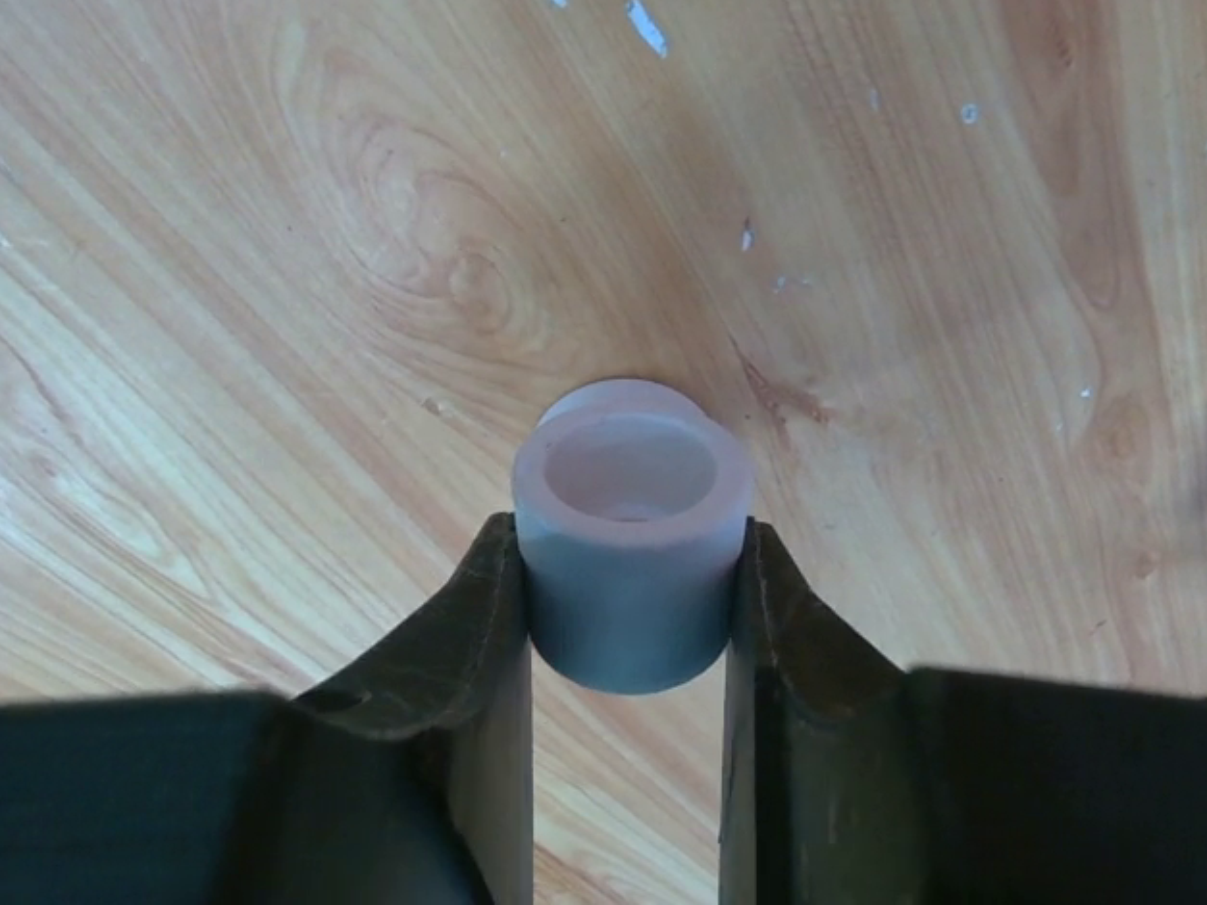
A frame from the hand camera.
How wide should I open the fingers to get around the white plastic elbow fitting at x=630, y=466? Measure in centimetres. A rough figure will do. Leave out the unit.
3

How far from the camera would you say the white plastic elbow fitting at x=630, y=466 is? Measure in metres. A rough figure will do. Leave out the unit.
0.12

